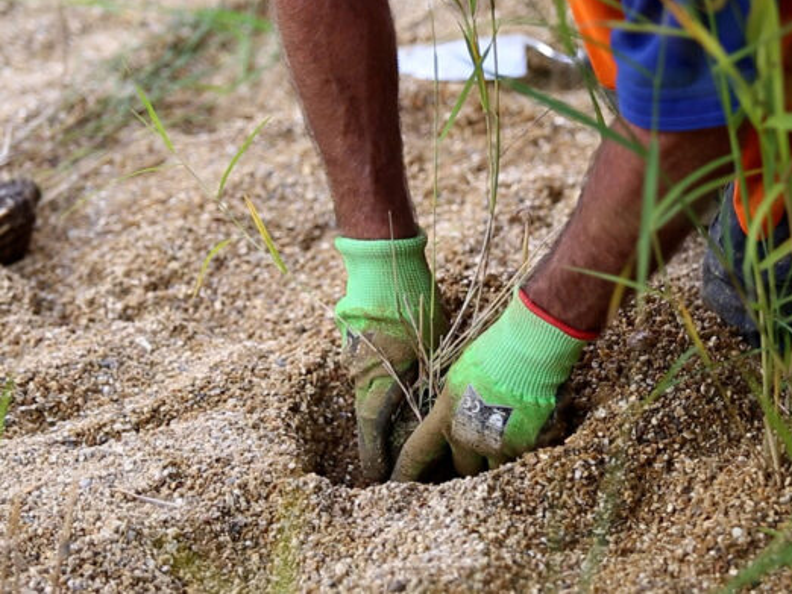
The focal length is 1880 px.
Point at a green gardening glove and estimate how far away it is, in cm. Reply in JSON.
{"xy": [386, 335], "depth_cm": 171.9}
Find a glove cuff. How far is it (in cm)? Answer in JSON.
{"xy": [527, 353], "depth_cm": 159.0}
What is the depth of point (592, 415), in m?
1.657
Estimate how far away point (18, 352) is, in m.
1.900
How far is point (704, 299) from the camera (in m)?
1.796
